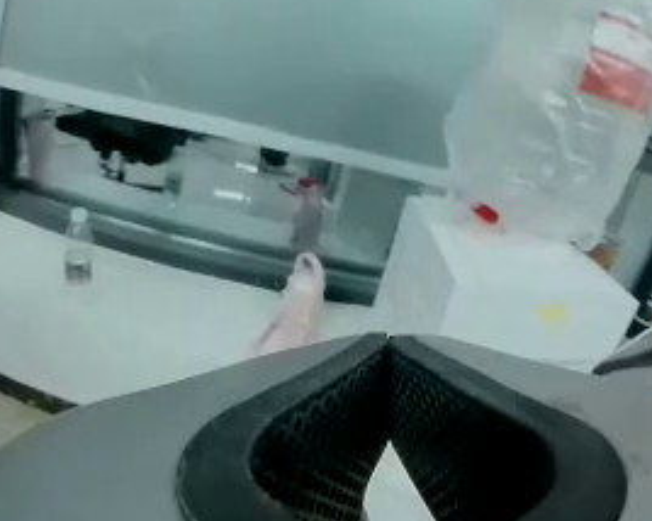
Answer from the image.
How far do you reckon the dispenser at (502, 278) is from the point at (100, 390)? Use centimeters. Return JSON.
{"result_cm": 93.2}
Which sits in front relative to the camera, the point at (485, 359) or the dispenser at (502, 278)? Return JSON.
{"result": "point at (485, 359)"}
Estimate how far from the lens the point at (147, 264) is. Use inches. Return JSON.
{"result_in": 39.6}
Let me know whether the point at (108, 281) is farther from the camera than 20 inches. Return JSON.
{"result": true}
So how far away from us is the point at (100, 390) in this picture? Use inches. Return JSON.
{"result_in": 34.2}
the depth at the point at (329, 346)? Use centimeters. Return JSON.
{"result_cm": 11.5}
